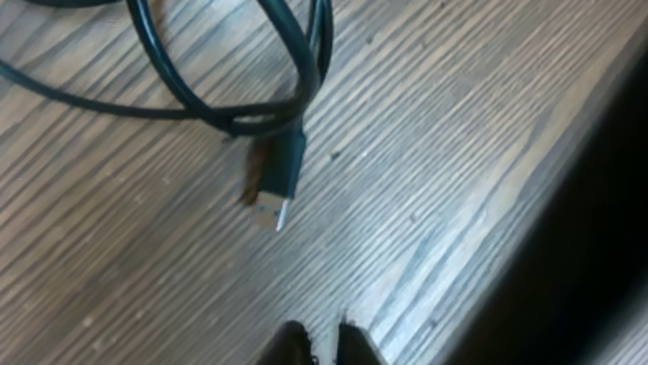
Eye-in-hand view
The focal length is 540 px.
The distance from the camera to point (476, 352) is 25 cm.
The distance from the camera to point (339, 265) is 23 cm.
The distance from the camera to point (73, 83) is 20 cm.
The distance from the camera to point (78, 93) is 20 cm.
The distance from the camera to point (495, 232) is 24 cm.
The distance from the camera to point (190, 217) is 22 cm.
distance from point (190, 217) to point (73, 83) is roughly 7 cm
